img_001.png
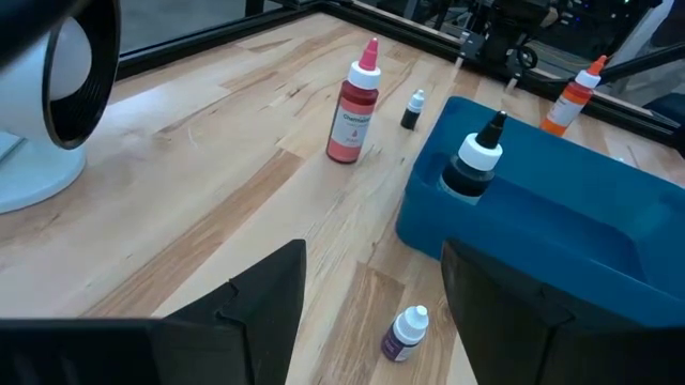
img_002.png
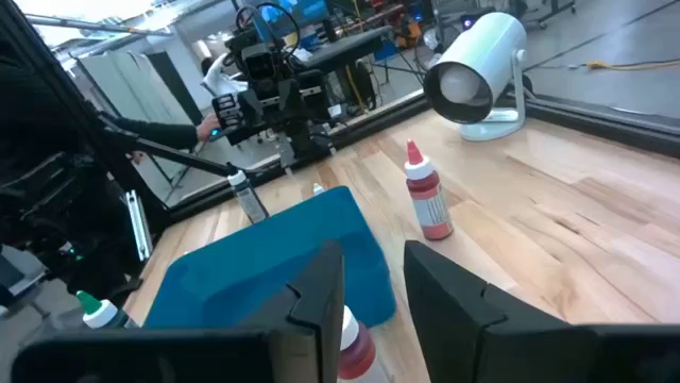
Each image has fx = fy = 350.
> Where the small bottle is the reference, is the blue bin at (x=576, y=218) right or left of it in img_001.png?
Right
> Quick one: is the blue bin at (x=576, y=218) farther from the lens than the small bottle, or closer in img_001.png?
Farther
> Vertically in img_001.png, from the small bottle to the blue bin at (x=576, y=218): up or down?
Up
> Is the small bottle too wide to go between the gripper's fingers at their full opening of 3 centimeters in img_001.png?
No
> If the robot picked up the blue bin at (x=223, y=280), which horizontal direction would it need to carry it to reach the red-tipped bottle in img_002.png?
Right
